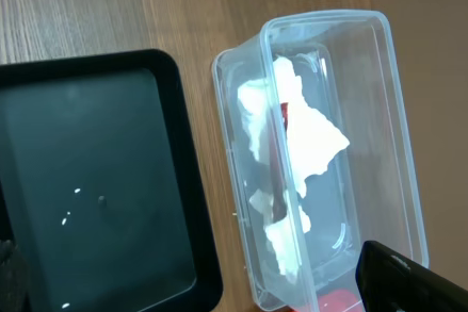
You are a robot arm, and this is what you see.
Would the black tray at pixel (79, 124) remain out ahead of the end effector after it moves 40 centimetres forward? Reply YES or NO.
NO
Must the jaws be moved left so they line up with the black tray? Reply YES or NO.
YES
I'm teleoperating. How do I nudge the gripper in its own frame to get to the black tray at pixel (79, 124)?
left: 11.1 centimetres / down: 6.6 centimetres / forward: 24.0 centimetres
